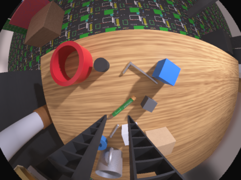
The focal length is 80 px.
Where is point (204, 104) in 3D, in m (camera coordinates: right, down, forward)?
(0.310, 0.053, 0.190)

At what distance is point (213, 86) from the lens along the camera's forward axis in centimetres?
17.6

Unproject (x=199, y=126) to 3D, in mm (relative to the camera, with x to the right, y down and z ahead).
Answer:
(333, 155, 209)

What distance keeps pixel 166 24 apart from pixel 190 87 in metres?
1.098

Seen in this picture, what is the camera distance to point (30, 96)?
27.1 cm

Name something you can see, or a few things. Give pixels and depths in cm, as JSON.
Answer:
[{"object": "cube", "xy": [148, 104], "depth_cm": 16.8}, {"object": "box", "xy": [162, 140], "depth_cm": 15.9}, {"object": "hex key", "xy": [140, 70], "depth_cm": 17.5}, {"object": "cap", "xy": [101, 64], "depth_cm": 15.4}, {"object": "pencil", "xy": [123, 106], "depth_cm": 18.7}]

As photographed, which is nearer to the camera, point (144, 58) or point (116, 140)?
point (144, 58)

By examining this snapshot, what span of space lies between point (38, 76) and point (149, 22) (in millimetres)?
1232

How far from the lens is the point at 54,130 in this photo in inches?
16.21

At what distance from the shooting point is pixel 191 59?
6.55 inches

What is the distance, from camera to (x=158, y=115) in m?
0.199

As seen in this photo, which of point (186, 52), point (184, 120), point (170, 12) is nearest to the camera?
point (186, 52)

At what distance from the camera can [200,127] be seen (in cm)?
20.9

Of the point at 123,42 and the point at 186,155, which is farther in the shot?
the point at 186,155

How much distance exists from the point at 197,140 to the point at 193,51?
15.75 inches

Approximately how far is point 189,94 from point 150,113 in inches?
5.32

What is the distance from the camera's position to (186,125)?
206 mm

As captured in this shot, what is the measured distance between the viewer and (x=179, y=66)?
0.173 metres
